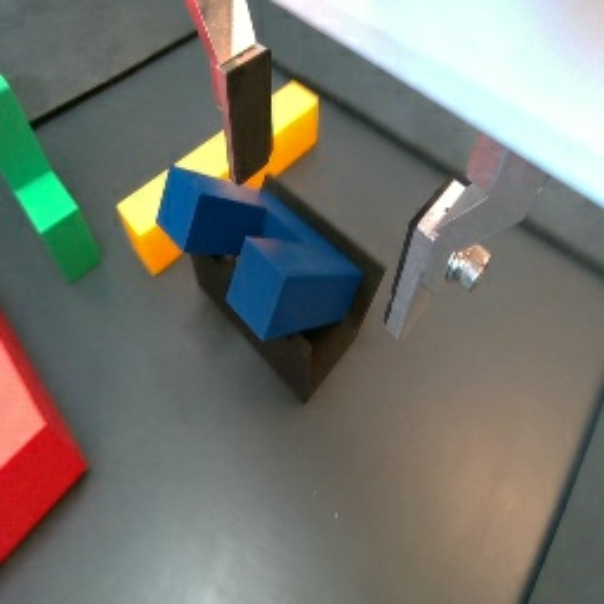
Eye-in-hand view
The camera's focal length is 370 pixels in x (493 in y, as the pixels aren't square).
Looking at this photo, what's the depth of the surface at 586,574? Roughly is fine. 19 cm.
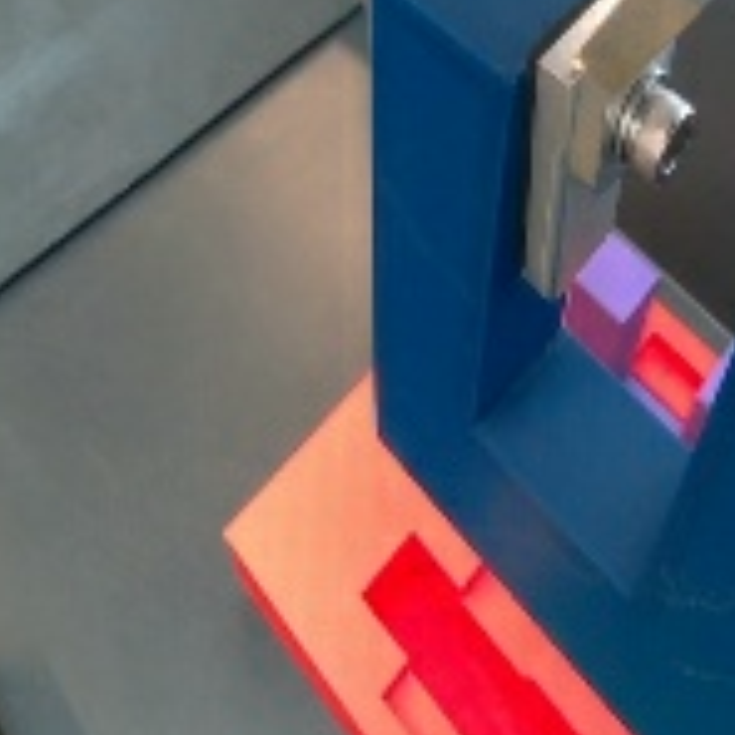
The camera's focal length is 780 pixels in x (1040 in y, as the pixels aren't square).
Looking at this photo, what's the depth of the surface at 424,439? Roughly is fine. 18 cm.
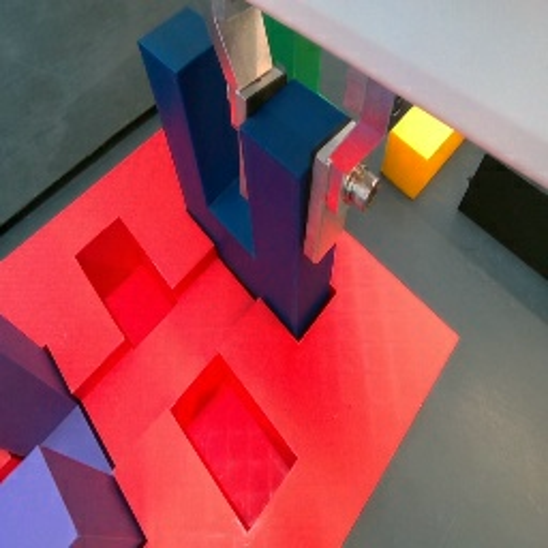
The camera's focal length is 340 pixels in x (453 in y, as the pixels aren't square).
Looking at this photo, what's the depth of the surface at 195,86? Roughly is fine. 16 cm.
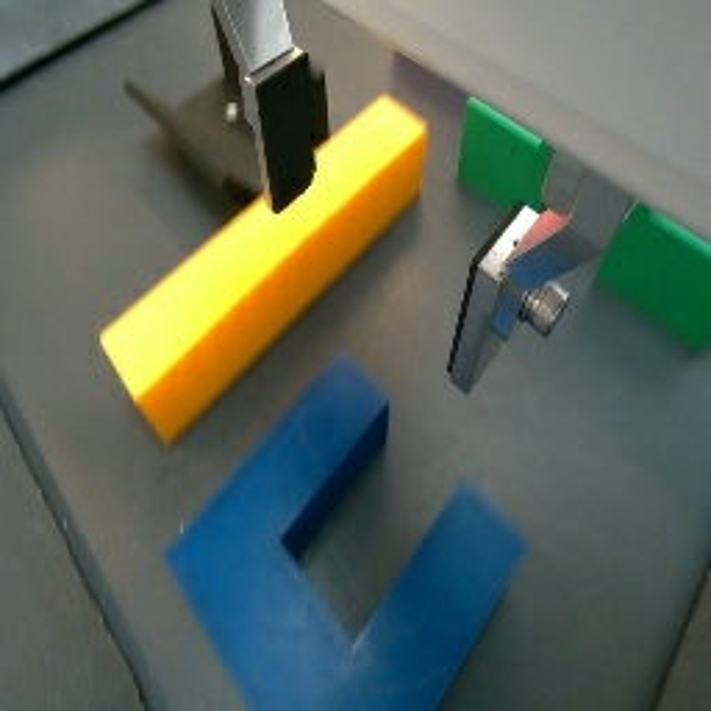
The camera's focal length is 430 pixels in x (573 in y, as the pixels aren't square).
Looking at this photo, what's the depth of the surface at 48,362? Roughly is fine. 25 cm.
